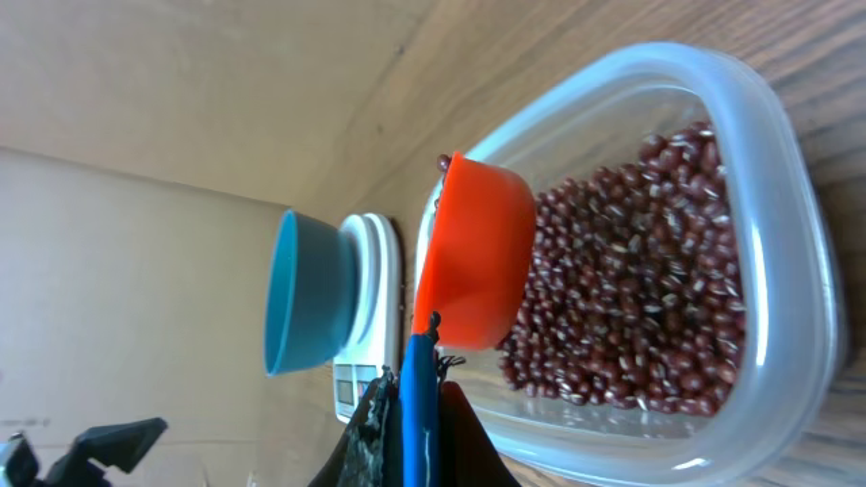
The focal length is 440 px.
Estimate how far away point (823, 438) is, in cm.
12.9
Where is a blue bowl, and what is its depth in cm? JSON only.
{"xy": [314, 265], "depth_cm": 38.6}
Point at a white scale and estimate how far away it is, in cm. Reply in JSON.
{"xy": [371, 349], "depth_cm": 41.0}
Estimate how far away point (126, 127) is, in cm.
80.3
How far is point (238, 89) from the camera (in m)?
0.657
